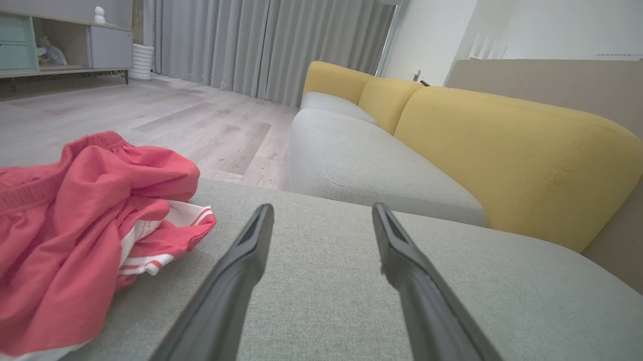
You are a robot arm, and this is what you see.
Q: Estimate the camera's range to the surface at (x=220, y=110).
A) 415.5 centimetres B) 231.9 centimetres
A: B) 231.9 centimetres
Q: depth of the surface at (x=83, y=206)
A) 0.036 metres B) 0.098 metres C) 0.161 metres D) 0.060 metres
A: C) 0.161 metres
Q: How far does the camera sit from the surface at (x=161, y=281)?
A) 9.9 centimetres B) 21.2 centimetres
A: B) 21.2 centimetres
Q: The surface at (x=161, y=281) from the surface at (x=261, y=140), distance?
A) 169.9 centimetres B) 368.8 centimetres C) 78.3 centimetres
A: A) 169.9 centimetres
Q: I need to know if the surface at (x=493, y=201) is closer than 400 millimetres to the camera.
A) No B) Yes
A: A) No
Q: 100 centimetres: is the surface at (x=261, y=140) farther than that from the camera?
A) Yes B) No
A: A) Yes
